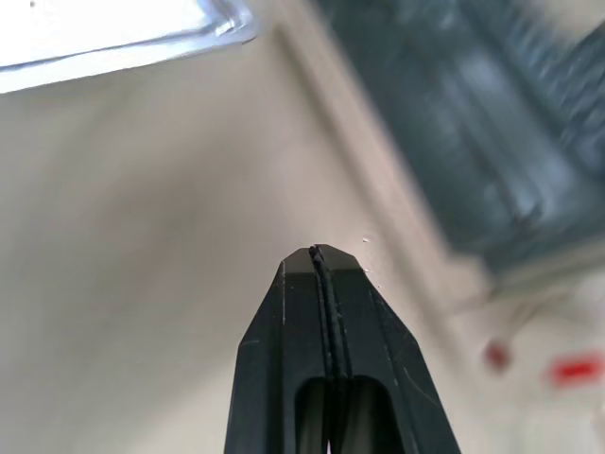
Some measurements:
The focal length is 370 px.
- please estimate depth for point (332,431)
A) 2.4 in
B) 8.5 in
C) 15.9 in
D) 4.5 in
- A)
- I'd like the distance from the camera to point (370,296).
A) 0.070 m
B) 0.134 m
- A)
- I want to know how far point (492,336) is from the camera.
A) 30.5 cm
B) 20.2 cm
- B)
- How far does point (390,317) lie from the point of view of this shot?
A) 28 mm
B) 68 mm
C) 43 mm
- B)
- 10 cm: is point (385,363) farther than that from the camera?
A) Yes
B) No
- B)
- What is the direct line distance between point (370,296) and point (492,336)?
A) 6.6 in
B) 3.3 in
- A)
